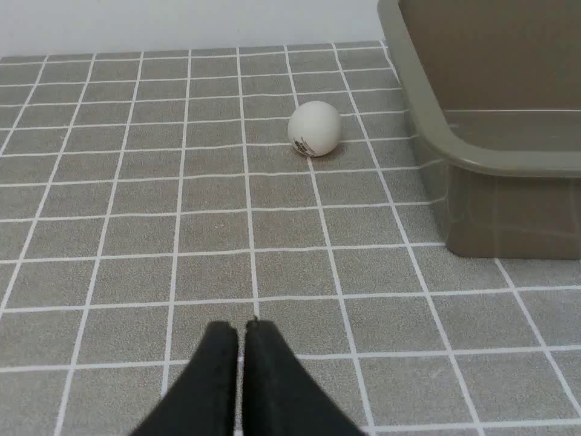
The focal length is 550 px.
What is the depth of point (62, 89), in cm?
48.9
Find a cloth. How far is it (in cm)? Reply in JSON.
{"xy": [81, 230], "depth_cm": 34.8}
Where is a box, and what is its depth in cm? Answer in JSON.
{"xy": [505, 206], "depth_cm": 28.5}
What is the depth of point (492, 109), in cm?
44.4
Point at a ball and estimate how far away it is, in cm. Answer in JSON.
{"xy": [315, 128], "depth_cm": 39.8}
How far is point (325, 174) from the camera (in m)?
0.396
